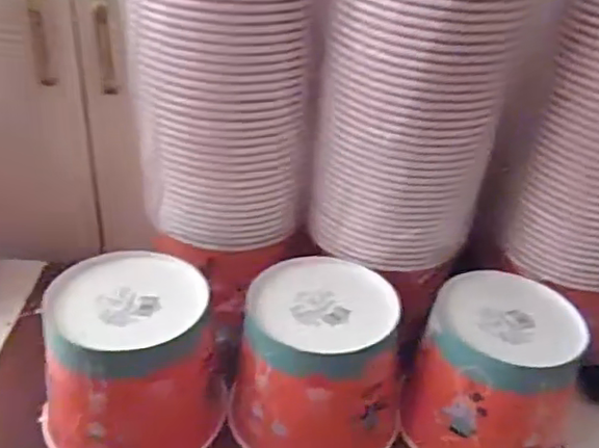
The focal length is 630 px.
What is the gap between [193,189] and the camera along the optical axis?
596 millimetres

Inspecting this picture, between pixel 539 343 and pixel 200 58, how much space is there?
0.376 meters

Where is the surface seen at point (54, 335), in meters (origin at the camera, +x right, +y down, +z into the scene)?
(-0.191, 0.087, 0.497)

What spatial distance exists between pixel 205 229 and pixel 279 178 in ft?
0.291

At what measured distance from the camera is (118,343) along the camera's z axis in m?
0.497

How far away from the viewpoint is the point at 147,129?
567 millimetres

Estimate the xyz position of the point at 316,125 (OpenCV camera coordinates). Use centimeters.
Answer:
(1.6, -9.2, 59.2)

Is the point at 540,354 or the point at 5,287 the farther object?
the point at 5,287

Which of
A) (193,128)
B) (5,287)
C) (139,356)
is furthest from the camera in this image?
(5,287)

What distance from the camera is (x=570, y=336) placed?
53.6 centimetres

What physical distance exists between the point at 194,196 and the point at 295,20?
187 mm

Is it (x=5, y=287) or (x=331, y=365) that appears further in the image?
(x=5, y=287)

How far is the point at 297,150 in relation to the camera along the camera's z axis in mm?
588

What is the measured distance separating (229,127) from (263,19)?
0.100 m

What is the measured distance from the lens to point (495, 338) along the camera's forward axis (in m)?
0.540

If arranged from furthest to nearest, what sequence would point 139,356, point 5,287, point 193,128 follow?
point 5,287
point 193,128
point 139,356

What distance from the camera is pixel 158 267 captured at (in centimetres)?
56.0

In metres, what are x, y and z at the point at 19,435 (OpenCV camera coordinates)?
(-0.250, 0.189, 0.564)

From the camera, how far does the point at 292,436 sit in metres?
0.541

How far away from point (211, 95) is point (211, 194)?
0.096 metres

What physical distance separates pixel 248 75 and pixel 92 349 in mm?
259

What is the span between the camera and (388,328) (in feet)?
1.724

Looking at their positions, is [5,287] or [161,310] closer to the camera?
[161,310]
